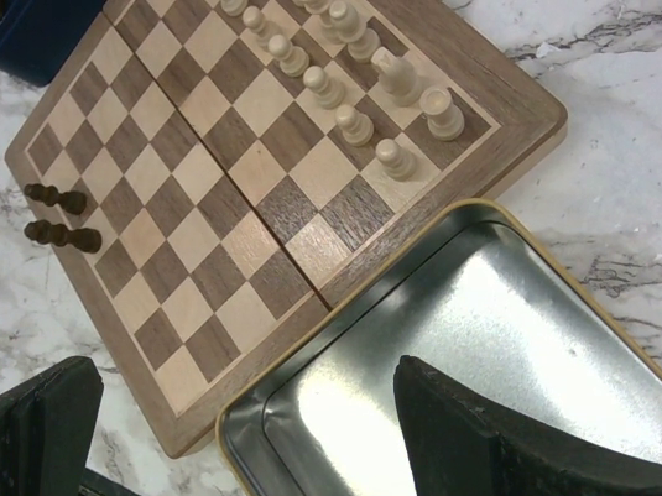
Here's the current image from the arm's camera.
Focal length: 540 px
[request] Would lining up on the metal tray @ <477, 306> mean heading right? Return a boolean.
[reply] true
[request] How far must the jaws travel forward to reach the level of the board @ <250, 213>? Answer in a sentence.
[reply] Counting only the direction the gripper points, the board @ <250, 213> is ahead of the jaw tips by 16.1 centimetres.
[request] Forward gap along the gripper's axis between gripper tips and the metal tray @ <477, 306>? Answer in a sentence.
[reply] The fingertips would come level with the metal tray @ <477, 306> after a forward move of 9.1 centimetres.
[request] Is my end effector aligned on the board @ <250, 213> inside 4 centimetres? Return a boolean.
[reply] false
